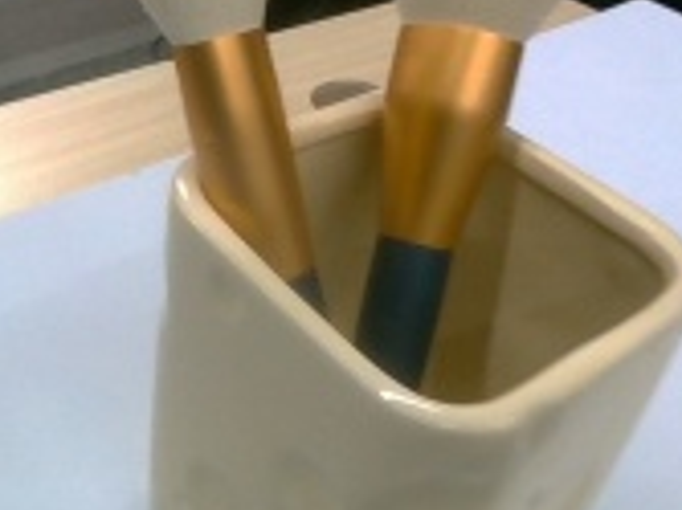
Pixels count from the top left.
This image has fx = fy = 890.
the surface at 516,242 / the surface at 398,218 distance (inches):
1.4
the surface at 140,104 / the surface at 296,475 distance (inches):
12.0
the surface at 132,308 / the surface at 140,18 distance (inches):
66.3
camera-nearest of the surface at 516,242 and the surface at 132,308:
surface at 516,242
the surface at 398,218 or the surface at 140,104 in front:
surface at 398,218
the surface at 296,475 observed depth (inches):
6.1
